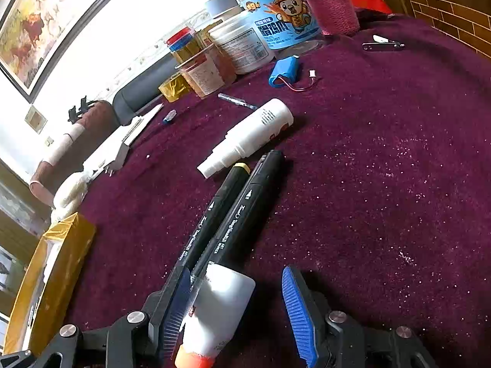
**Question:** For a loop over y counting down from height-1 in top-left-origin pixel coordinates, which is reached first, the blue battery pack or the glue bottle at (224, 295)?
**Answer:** The glue bottle.

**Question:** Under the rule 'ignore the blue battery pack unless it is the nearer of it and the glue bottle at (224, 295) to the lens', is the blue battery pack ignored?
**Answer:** Yes.

